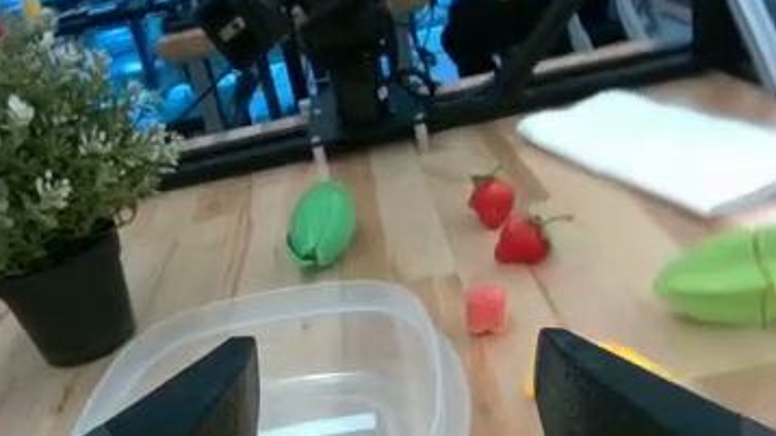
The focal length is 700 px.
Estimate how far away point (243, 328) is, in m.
0.381
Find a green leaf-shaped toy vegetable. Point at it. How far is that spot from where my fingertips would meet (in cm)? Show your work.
Where the fingertips would meet: at (392, 364), depth: about 11.0 cm
Green leaf-shaped toy vegetable: at (746, 280), depth: about 33.8 cm
Forward = object depth - fingertip depth = 33.8 - 11.0 = 22.8 cm
Right of the fingertips: about 19.3 cm
Down from the fingertips: about 0.0 cm
Total distance = sqrt(forward^2 + right^2 + down^2) = sqrt(22.8^2 + 19.3^2 + 0.0^2) = 29.9 cm
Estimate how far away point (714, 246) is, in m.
0.355
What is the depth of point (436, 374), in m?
0.307
